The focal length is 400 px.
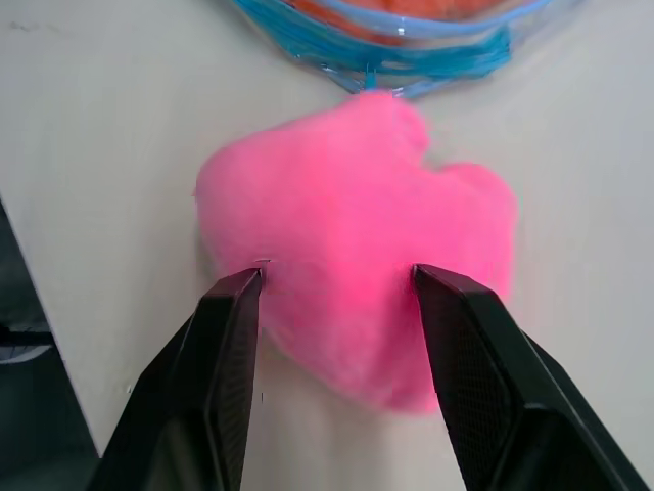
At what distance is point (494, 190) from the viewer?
0.14 meters

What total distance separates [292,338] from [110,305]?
83 mm

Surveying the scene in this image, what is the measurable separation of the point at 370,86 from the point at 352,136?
0.07 metres

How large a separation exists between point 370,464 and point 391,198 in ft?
0.25

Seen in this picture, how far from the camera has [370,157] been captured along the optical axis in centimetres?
11.3

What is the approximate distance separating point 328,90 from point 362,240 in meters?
0.11

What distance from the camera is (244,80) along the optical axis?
189mm

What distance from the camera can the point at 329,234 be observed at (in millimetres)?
97

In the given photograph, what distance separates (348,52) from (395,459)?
0.496 feet

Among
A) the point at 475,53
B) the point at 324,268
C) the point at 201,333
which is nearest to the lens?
the point at 201,333

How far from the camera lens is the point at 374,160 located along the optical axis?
0.11m

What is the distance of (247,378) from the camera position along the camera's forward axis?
79 millimetres

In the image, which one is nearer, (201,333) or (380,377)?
(201,333)

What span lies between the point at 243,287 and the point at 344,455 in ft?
0.22

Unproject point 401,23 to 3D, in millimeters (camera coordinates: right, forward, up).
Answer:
(29, 144, 80)

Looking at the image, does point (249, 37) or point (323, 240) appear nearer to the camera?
point (323, 240)

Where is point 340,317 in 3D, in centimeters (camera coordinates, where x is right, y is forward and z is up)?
(0.5, 9.5, -1.7)

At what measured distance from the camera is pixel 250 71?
191 millimetres

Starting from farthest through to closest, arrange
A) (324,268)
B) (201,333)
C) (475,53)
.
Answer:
(475,53) → (324,268) → (201,333)

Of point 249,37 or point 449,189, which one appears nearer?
point 449,189

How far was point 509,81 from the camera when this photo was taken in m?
0.19

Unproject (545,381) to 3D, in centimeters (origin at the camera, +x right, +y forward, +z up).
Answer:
(3.4, 6.0, -2.1)

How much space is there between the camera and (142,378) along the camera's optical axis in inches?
2.55
